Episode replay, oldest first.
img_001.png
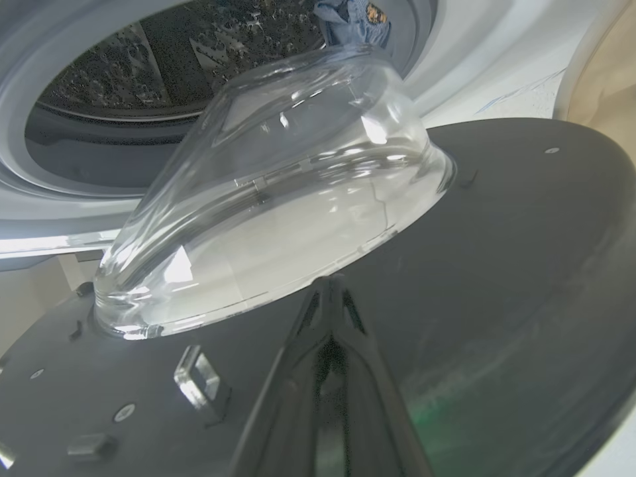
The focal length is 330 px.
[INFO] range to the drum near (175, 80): 41.5 centimetres
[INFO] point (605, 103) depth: 28.8 centimetres
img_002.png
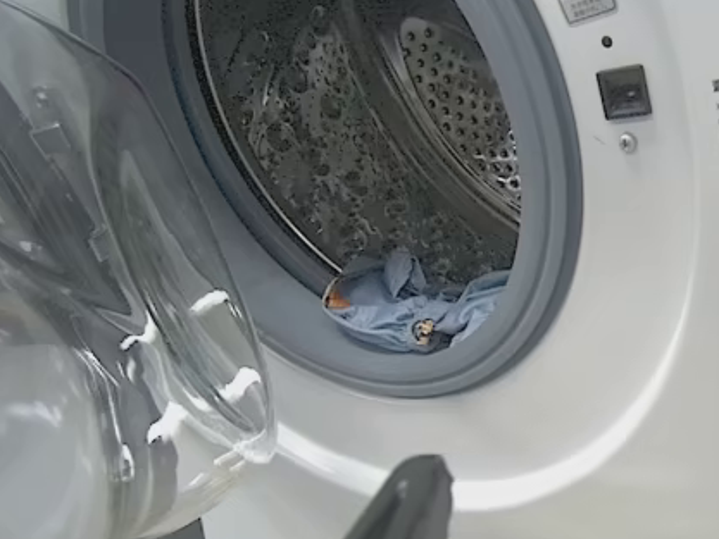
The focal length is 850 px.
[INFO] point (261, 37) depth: 69.6 centimetres
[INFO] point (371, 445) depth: 61.1 centimetres
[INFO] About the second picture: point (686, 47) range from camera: 32.4 centimetres
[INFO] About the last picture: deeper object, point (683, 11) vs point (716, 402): point (716, 402)
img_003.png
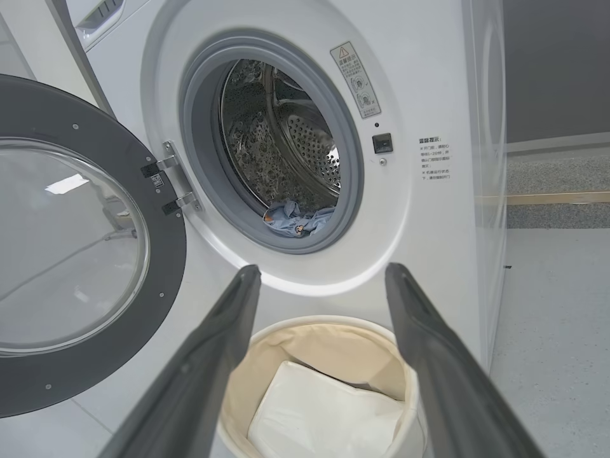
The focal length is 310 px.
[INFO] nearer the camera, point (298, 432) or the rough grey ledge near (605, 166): point (298, 432)
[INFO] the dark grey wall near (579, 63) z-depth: 87.3 centimetres
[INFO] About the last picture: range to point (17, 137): 40.1 centimetres
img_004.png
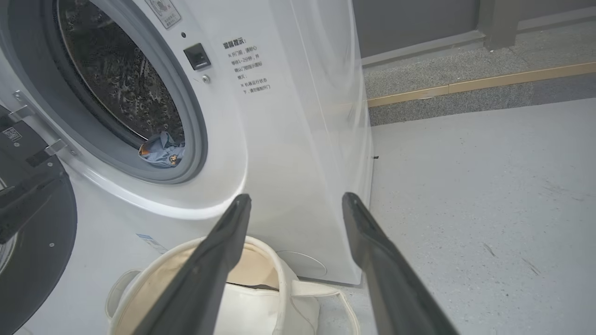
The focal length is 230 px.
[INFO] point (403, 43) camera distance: 95.8 centimetres
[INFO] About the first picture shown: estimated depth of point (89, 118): 31.2 centimetres
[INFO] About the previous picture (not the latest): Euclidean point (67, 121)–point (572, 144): 132.7 centimetres
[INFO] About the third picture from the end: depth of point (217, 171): 64.7 centimetres
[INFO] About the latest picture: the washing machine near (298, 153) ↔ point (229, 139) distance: 10.0 centimetres
